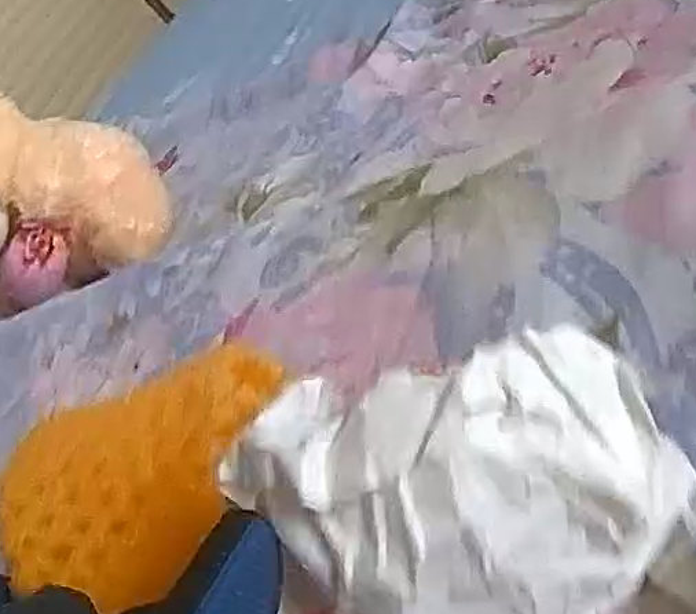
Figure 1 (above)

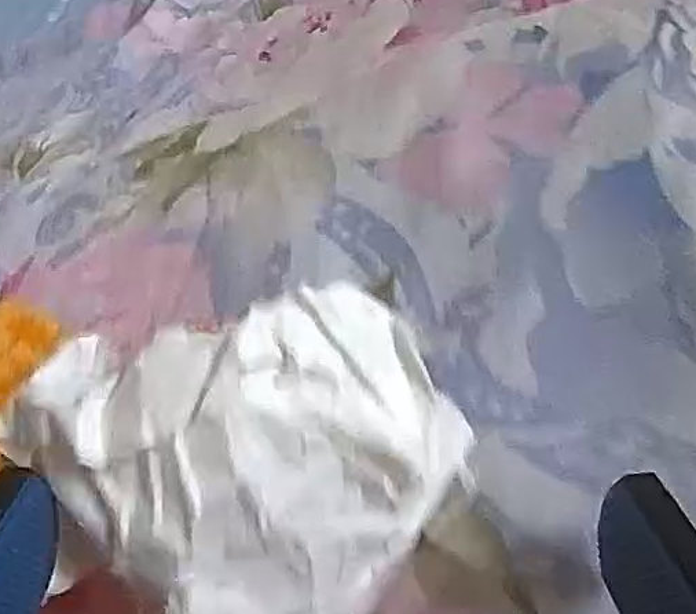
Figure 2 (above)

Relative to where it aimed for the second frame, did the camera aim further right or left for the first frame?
left
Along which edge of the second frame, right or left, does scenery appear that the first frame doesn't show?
right
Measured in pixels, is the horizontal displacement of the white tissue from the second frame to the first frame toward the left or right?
right
